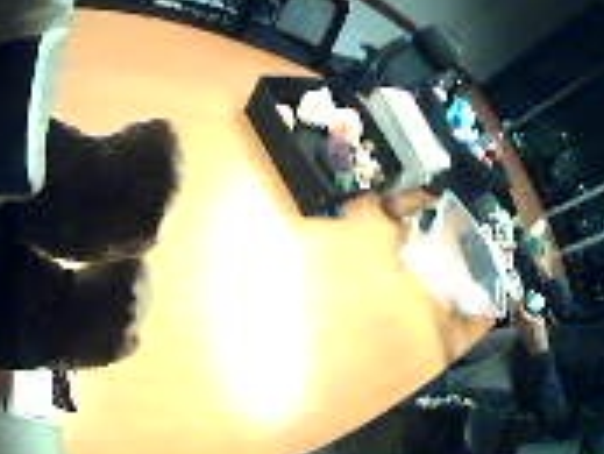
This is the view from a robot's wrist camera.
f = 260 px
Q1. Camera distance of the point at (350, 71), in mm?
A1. 1503 millimetres

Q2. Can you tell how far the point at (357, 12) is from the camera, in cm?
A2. 219.6 centimetres

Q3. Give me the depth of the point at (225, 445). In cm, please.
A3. 39.5 centimetres

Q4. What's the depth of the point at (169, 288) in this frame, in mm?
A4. 480 millimetres

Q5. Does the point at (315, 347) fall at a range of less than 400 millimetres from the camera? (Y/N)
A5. N

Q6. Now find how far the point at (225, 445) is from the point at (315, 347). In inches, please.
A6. 11.3 inches

